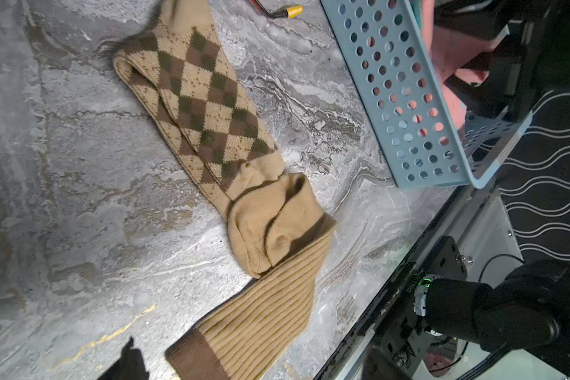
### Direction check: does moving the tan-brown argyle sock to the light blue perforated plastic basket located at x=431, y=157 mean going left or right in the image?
right

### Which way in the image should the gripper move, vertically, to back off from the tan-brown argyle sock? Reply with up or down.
down

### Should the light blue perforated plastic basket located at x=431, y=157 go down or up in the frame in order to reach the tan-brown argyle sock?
up

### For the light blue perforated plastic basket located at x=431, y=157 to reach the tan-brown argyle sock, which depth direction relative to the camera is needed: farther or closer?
closer

